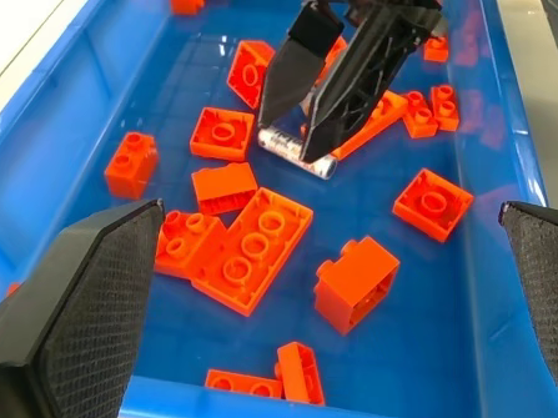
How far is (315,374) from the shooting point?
18.6 centimetres

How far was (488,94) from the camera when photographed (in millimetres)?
237

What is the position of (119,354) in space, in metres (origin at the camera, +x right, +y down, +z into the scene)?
(-0.025, 0.023, 0.078)

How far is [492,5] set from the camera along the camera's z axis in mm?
264

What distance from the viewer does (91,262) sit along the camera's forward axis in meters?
0.070

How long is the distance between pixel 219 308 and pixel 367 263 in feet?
0.222

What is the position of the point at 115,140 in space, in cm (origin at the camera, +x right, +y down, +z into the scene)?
(-9.2, -3.9, 27.6)

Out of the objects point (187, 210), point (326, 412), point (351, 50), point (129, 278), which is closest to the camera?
point (129, 278)

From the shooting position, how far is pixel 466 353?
0.682 ft

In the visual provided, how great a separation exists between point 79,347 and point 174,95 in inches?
10.05

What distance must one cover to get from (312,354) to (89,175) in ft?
0.495

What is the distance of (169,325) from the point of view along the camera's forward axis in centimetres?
21.1

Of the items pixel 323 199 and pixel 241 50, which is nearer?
pixel 323 199

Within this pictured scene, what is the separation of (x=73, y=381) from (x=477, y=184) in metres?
0.215

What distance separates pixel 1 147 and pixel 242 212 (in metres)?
0.103

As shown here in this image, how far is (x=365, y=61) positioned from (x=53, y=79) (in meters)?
0.144

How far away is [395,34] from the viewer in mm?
204

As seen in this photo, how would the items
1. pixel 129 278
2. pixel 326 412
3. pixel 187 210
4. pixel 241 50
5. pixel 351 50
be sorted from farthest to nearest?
pixel 241 50 > pixel 187 210 > pixel 351 50 > pixel 326 412 > pixel 129 278

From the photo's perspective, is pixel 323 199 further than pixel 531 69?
No

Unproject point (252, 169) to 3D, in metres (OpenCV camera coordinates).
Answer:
(-0.014, -0.022, 0.264)

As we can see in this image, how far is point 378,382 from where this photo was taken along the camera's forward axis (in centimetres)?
20.0

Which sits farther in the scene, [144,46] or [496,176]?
[144,46]

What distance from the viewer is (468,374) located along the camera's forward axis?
20.2 cm
